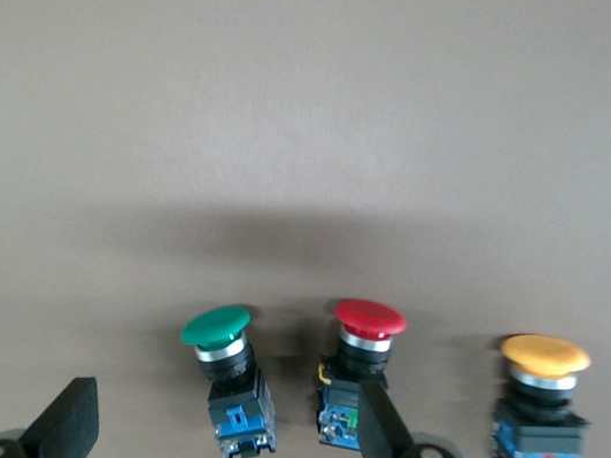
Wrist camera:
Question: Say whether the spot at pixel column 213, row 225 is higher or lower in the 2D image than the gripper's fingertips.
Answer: Higher

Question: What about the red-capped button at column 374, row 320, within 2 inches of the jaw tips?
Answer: No

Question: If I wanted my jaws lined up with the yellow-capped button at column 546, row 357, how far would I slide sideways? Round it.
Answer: Right: 6 inches

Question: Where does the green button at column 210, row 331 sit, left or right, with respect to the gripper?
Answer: Left

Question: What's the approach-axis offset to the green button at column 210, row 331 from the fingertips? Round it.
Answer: 3 inches

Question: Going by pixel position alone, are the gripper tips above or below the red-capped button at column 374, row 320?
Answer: Below

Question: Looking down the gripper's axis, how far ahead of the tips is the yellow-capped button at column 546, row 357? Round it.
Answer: 3 inches

